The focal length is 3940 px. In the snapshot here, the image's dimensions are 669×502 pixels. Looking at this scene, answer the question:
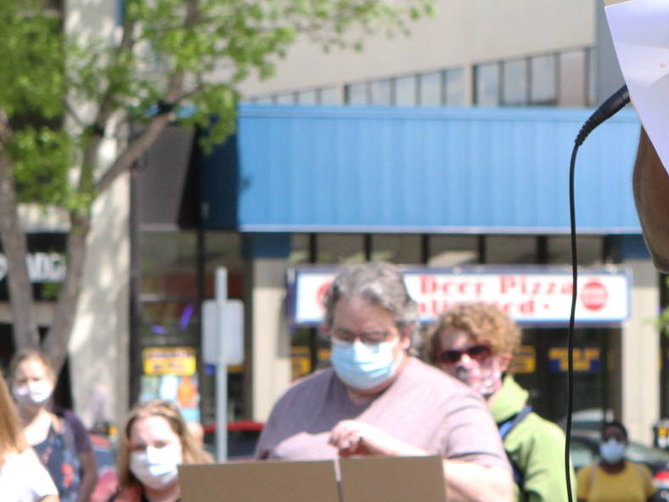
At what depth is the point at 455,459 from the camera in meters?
10.4

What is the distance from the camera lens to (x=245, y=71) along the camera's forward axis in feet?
178

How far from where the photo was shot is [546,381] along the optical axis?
68512 mm

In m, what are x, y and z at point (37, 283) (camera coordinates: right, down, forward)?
(-4.63, 0.50, 61.53)

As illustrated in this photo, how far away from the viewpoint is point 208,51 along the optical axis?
53579mm

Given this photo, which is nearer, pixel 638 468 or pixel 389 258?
pixel 638 468

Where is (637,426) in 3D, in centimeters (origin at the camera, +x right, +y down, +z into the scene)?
(529, 307, 6879)

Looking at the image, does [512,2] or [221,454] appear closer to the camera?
[221,454]

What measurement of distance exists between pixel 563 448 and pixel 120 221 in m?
48.9

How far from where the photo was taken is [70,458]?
69.9 ft

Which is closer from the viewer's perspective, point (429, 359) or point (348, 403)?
point (348, 403)

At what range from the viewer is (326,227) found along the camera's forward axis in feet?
216

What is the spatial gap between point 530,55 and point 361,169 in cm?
1385

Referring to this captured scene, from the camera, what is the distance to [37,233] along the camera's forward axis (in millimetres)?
61392

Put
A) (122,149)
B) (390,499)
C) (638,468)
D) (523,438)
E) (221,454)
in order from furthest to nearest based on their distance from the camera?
(122,149) → (221,454) → (638,468) → (523,438) → (390,499)

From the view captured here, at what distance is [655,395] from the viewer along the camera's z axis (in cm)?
6861

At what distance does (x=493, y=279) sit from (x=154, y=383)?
6171 mm

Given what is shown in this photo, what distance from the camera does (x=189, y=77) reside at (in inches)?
2467

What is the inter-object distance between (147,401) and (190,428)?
1.08 ft

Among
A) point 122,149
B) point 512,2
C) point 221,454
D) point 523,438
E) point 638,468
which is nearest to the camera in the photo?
point 523,438

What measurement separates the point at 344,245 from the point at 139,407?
2108 inches

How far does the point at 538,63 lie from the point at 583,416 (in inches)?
562

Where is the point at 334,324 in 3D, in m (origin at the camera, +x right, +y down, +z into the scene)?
(0.00, 0.20, 10.44)
